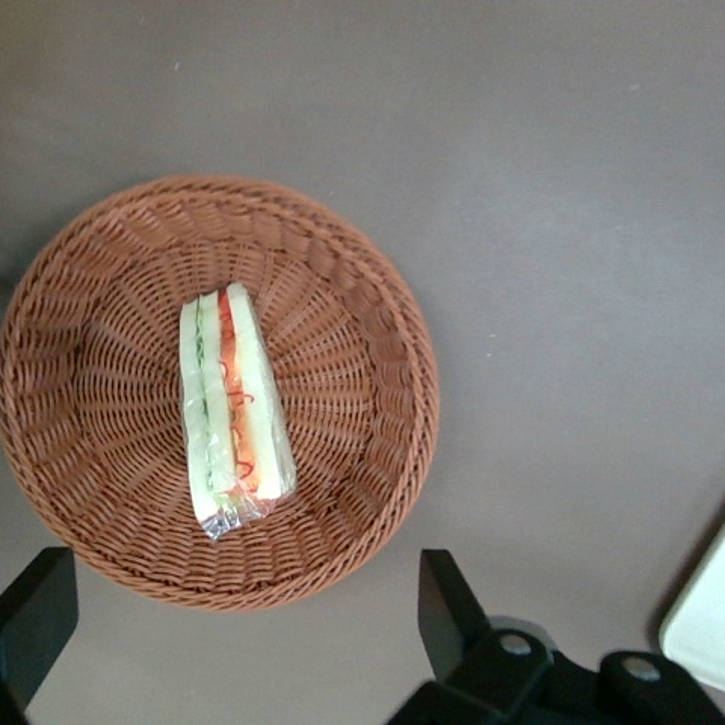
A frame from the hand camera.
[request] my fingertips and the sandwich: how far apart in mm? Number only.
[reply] 180
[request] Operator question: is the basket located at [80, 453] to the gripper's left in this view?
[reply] Yes
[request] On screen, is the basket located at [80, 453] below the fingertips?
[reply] No
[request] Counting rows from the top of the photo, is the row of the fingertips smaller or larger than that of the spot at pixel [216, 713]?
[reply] Smaller
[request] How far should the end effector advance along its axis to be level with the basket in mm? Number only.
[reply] 264
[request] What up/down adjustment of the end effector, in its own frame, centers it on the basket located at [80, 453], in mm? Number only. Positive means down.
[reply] 53
